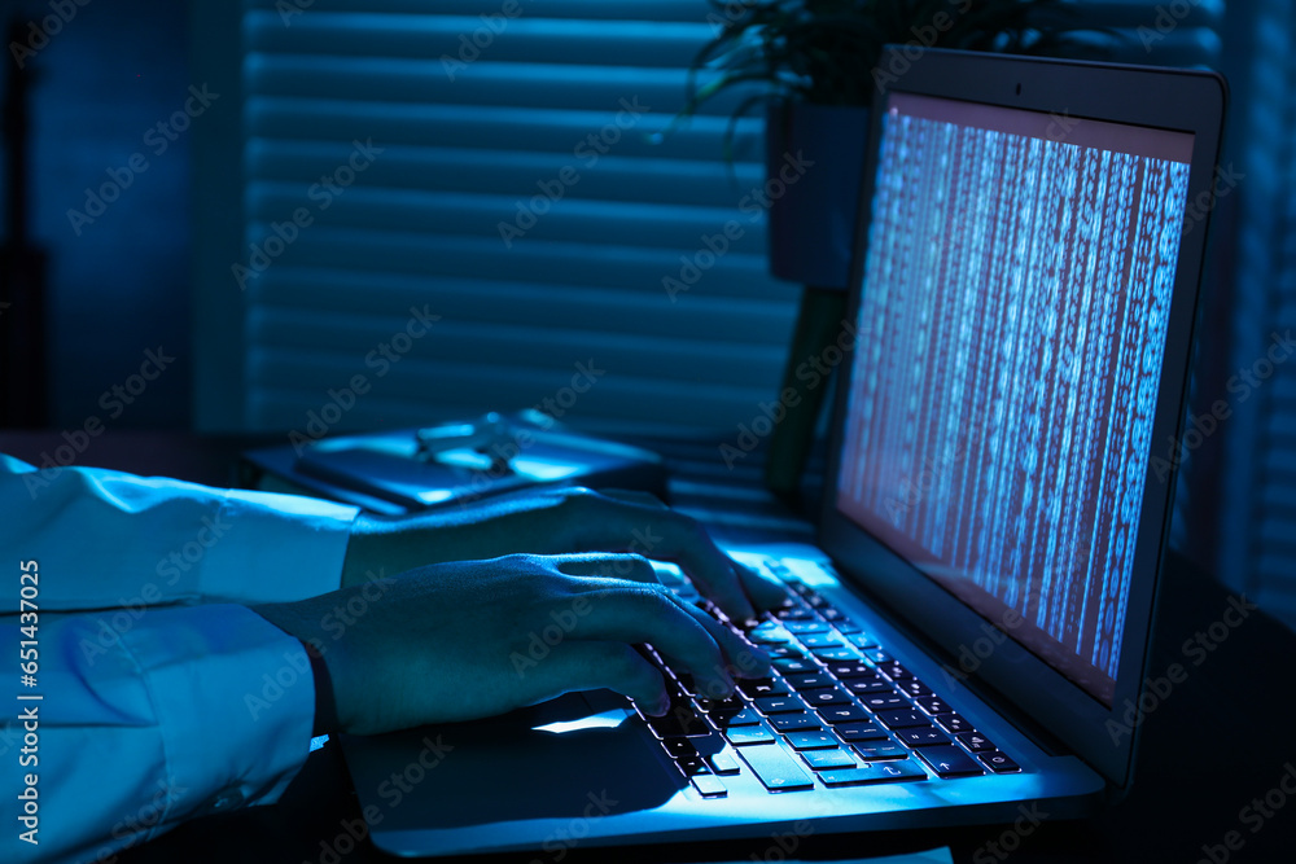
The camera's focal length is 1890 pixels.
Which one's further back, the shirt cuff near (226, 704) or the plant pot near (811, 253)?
The plant pot is farther.
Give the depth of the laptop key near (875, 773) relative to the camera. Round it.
About 72 cm.
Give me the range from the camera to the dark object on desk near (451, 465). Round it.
That's 107 cm.
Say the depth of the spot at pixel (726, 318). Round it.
I'd estimate 151 cm.
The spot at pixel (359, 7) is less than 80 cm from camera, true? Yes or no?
no
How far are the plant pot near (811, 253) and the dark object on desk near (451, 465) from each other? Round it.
Straight line: 26 cm.
